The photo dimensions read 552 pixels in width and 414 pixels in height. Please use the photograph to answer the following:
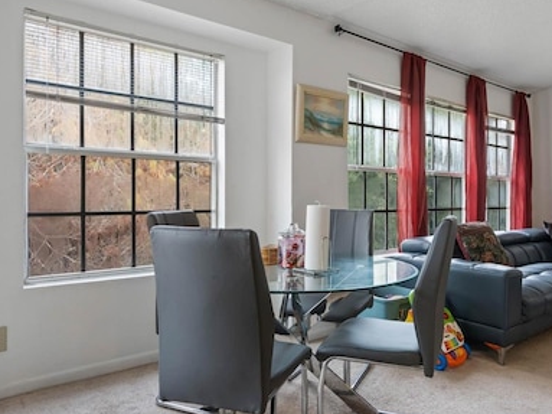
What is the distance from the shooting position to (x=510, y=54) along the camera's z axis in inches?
166

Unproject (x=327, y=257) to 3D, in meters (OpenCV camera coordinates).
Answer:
(0.26, 0.24, 2.14)

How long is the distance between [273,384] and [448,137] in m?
3.83

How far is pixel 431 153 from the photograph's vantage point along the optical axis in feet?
14.4

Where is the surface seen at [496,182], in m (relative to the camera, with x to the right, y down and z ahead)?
(2.72, -0.30, 5.22)

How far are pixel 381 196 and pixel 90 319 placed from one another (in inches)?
101

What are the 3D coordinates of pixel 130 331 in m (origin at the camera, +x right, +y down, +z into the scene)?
(-0.87, 0.75, 2.83)

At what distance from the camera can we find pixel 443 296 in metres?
1.74

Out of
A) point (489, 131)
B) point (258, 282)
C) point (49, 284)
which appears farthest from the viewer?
point (489, 131)

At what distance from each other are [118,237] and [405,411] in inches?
76.4

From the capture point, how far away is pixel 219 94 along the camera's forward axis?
3.19m

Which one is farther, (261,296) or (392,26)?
(392,26)

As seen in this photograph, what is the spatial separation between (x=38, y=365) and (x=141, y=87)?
1.70 m

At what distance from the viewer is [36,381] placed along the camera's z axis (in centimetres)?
251

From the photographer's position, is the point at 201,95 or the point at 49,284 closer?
the point at 49,284

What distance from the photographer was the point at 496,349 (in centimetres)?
285

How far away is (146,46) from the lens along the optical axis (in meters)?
2.91

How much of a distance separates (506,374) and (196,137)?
251 centimetres

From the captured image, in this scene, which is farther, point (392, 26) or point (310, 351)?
point (392, 26)

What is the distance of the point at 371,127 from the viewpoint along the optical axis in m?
3.95

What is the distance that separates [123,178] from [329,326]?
6.00ft

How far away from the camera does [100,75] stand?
2.75 meters

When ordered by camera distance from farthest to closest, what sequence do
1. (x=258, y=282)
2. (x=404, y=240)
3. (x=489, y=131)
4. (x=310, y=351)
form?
(x=489, y=131), (x=404, y=240), (x=310, y=351), (x=258, y=282)
